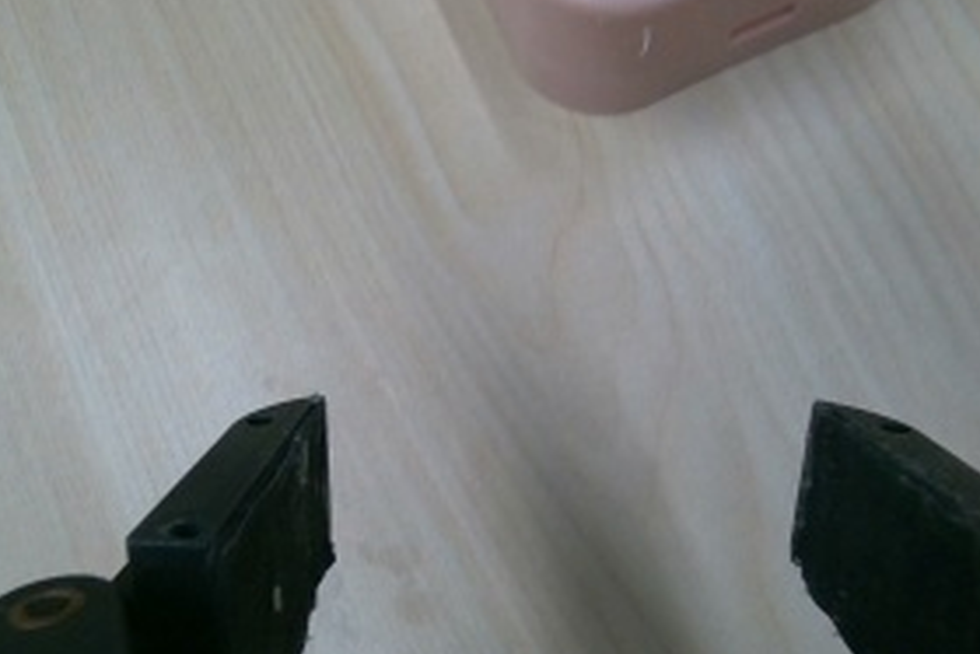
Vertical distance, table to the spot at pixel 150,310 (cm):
0.0
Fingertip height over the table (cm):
4.1
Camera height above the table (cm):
15.3
